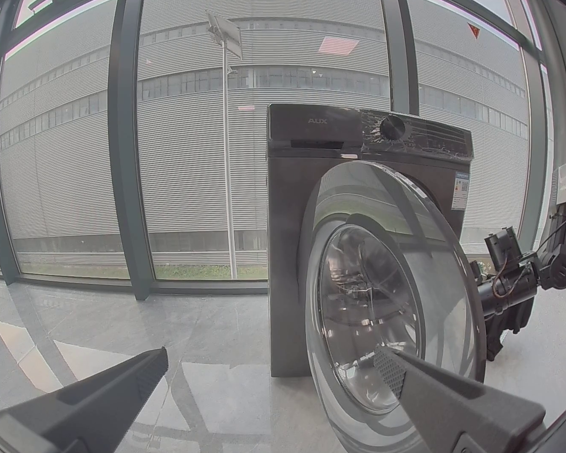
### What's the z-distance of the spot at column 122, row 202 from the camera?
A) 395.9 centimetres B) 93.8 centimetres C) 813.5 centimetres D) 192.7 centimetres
B

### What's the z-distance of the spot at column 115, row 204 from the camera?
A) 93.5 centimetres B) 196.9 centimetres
A

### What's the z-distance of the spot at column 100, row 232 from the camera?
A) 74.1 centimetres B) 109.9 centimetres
B

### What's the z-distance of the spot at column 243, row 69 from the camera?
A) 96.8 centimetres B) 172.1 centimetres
A

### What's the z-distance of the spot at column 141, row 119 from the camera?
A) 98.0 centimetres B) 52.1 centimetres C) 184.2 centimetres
A

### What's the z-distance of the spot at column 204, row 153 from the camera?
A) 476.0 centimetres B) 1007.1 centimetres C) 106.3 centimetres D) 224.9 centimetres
C

